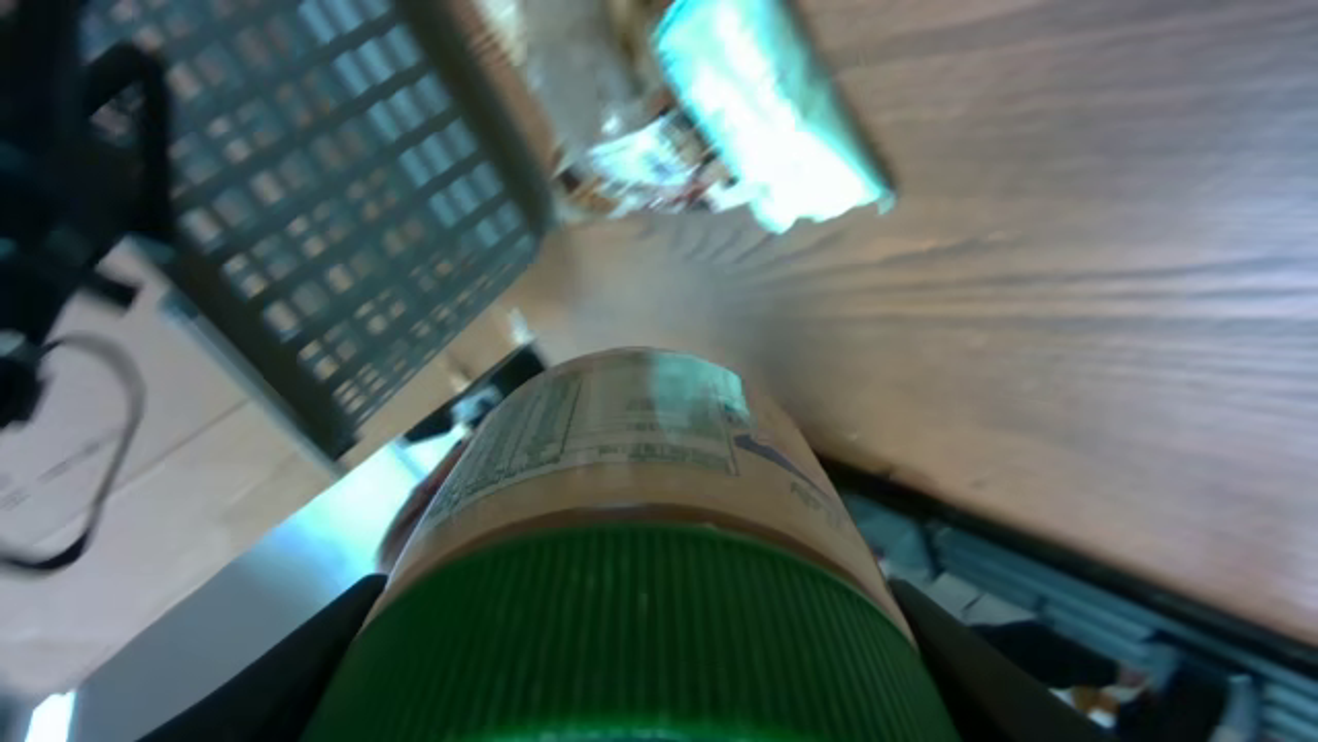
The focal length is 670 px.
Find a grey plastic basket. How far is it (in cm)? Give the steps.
Location: (359, 192)
Endpoints: (158, 263), (479, 77)
Size in pixels = sqrt((479 - 158)^2 + (263 - 77)^2) = 371 px
Real size: about 25.7 cm
Depth = focal length * real size / size in pixels = 670 * 25.7 / 371 = 46.4 cm
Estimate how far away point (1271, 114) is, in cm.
18.8
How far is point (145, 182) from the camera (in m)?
0.262
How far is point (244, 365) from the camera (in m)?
0.426
